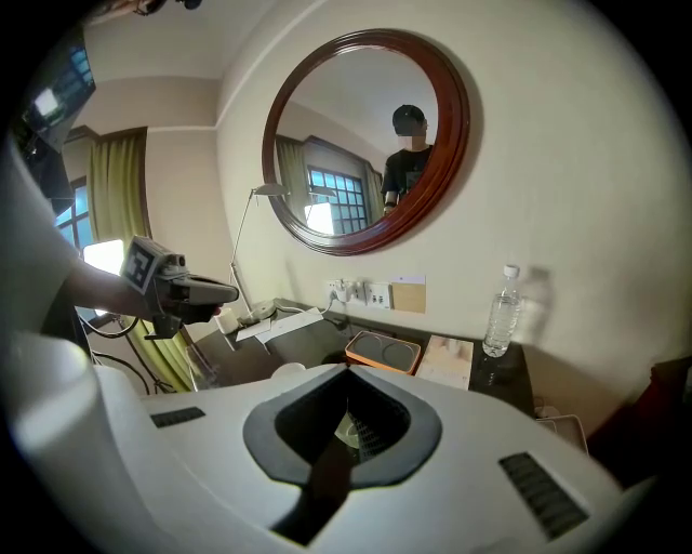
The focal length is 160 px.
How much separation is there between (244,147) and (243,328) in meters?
1.01

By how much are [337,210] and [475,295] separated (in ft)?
1.55

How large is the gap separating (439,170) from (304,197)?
18.51 inches

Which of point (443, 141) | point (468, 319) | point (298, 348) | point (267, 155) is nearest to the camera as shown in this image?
point (443, 141)

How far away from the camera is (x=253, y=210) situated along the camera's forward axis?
82.6 centimetres

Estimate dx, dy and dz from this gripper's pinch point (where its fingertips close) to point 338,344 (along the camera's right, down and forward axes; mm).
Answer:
(-27, 144, 376)

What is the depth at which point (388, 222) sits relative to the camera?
403mm

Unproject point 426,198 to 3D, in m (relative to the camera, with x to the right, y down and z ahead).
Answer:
(0.175, -0.188, 0.329)

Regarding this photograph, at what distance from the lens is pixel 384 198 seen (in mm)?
401

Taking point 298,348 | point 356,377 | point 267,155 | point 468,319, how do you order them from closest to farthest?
point 356,377 < point 468,319 < point 298,348 < point 267,155

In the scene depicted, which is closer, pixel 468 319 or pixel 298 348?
pixel 468 319

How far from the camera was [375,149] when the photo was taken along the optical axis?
36.4 cm

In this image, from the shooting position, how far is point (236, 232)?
1067 mm

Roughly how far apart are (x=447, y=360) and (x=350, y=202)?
499 mm

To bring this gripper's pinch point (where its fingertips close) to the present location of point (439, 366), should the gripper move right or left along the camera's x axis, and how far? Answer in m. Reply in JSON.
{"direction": "right", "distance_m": 0.210}

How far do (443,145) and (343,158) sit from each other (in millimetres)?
288

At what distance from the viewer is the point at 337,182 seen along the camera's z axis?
1.534 feet

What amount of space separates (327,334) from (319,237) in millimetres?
343

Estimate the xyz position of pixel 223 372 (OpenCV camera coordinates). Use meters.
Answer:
(-0.400, 0.291, 0.396)

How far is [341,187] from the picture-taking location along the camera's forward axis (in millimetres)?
468

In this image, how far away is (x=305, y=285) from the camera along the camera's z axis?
2.459 ft

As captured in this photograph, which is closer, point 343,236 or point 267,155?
point 343,236

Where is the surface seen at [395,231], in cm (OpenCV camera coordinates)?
(11.6, -12.8, 40.0)

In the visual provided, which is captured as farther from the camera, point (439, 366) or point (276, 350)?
point (276, 350)

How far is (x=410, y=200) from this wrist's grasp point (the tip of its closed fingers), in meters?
0.38

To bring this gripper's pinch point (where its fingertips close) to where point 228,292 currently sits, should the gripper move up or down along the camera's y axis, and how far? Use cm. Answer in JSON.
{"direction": "up", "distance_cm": 3.4}

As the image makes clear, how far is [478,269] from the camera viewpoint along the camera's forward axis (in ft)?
1.10
